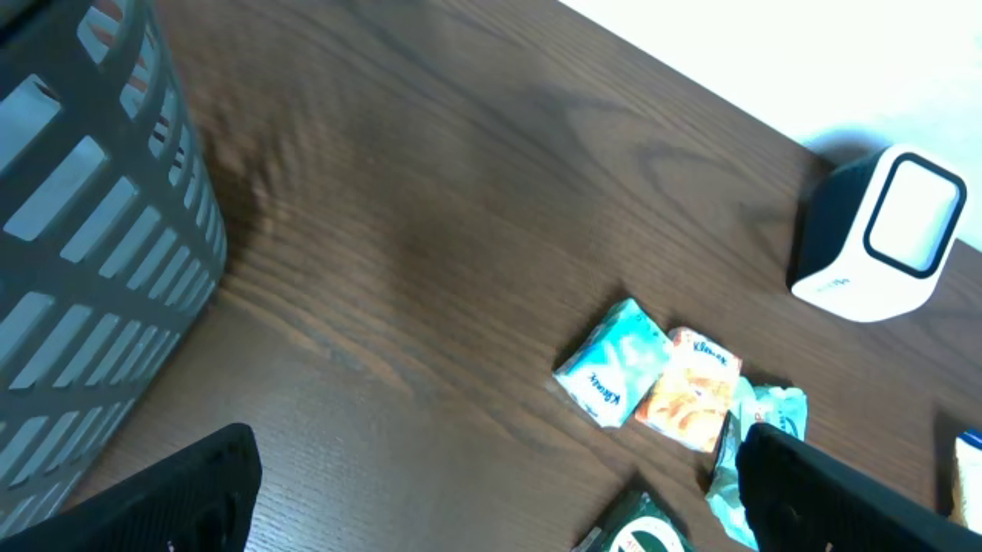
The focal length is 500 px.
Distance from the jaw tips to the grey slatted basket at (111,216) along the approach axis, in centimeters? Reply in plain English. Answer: Roughly 7.7 centimetres.
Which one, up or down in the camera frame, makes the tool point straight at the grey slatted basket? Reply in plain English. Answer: It's up.
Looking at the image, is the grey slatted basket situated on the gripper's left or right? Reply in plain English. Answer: Left, I think.
